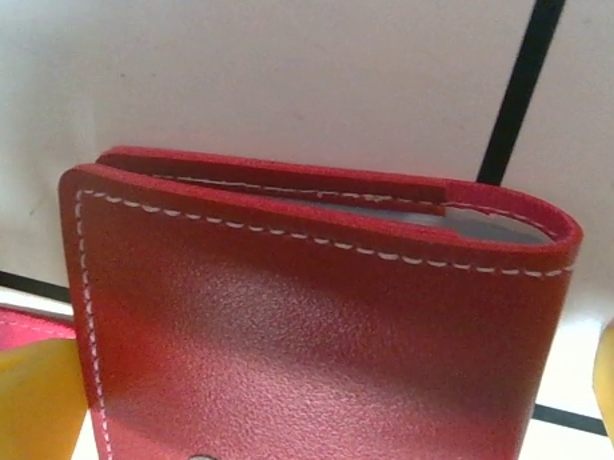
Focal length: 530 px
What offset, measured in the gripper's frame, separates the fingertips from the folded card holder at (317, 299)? Travel 0.1 inches to the left, 0.9 inches up and 0.4 inches back.
